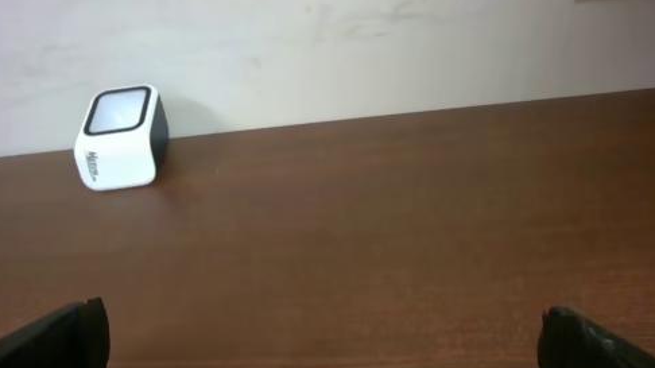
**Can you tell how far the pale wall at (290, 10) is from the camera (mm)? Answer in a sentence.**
The estimated depth of the pale wall at (290, 10) from the camera is 548 millimeters.

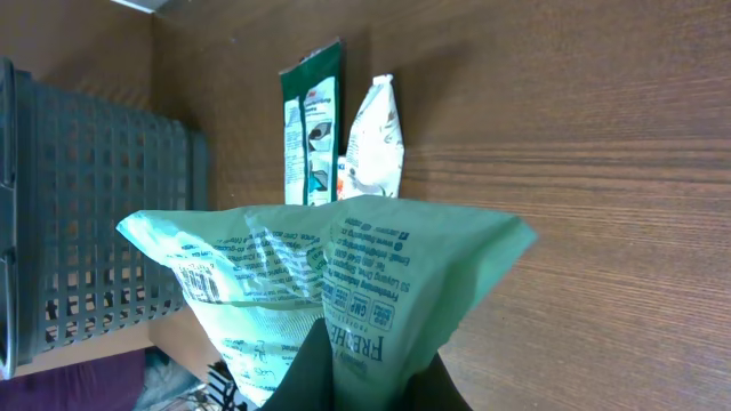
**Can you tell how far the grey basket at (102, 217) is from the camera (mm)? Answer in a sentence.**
The estimated depth of the grey basket at (102, 217) from the camera is 558 millimeters.

